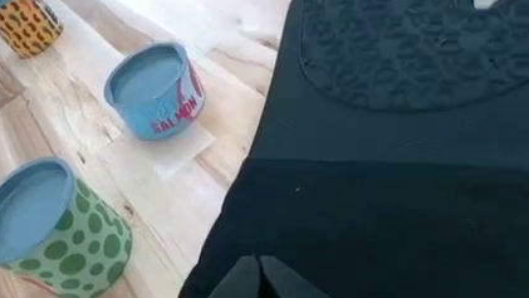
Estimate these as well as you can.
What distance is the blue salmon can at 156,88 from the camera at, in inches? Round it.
11
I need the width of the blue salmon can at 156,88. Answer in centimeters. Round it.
6
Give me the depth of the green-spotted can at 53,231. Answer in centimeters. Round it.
20
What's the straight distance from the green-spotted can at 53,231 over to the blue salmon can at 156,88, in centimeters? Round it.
13
